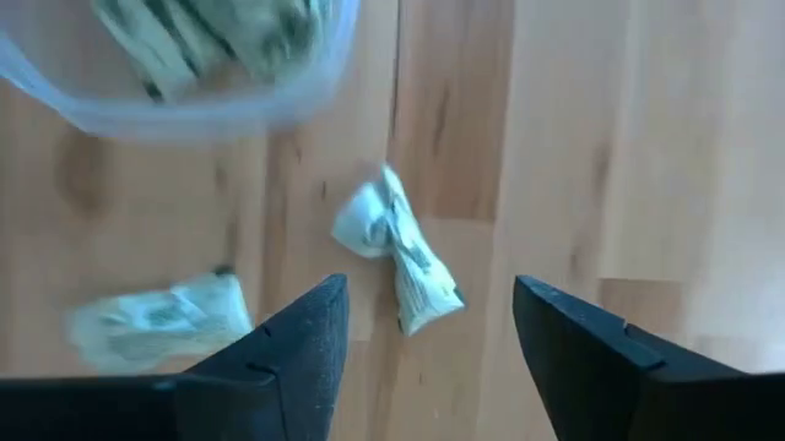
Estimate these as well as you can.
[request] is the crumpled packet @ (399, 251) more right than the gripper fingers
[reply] No
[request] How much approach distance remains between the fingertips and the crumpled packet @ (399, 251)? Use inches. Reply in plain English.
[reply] The approach depth from the fingertips to the crumpled packet @ (399, 251) is about 1.4in.
